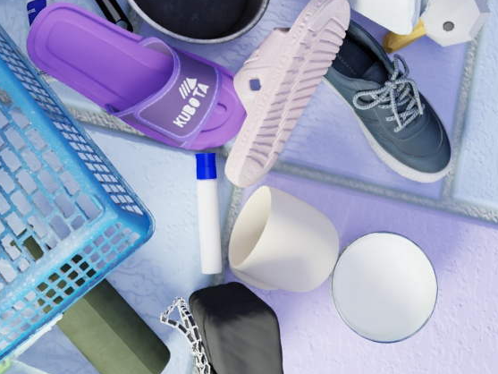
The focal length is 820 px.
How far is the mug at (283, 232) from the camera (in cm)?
89.8
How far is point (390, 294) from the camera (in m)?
0.88
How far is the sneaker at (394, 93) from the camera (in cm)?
93.1
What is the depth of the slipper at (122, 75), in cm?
88.9
